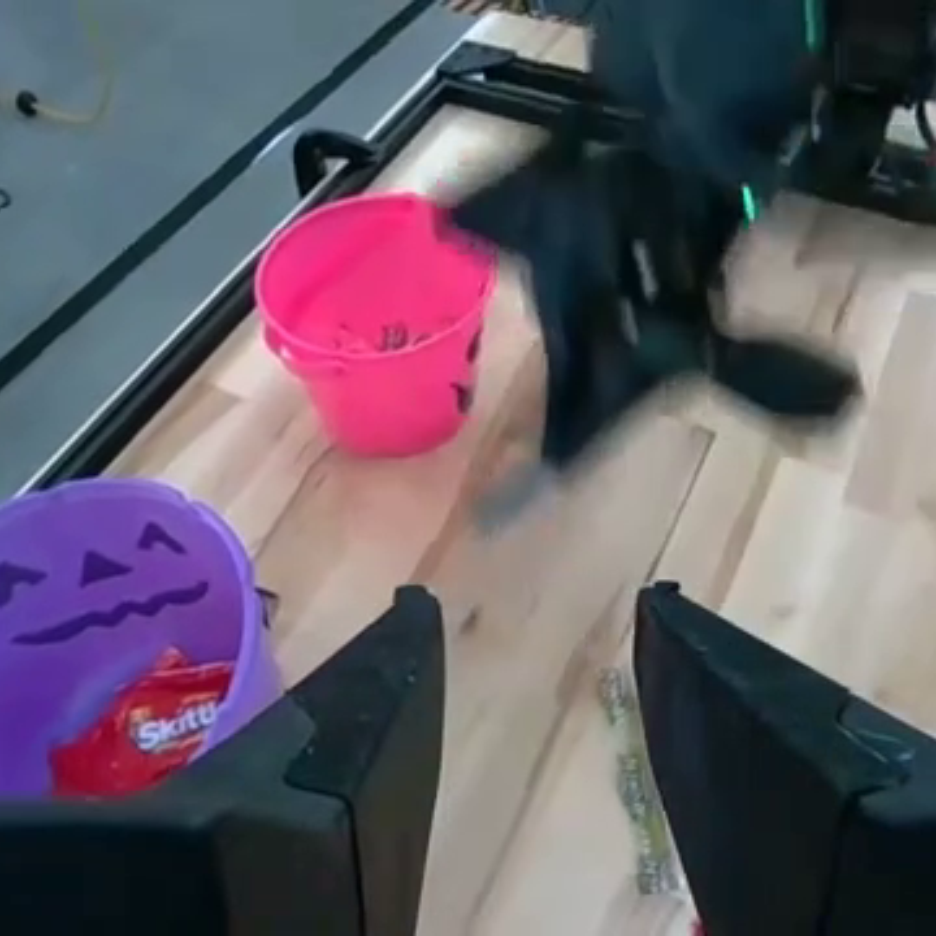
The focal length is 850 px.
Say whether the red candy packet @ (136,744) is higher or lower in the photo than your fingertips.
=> The red candy packet @ (136,744) is lower in the photo.
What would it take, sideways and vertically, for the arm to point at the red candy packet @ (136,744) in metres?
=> About 0.180m to the left and 0.222m down.
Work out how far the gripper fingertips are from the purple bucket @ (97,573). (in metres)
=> It's 0.391m.
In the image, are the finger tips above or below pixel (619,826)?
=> In the image, the finger tips are above pixel (619,826).
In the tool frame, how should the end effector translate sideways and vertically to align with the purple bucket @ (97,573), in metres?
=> Move the gripper 0.205m to the left and 0.144m down.
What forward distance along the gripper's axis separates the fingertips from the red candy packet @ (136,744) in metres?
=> 0.261m along the approach axis.
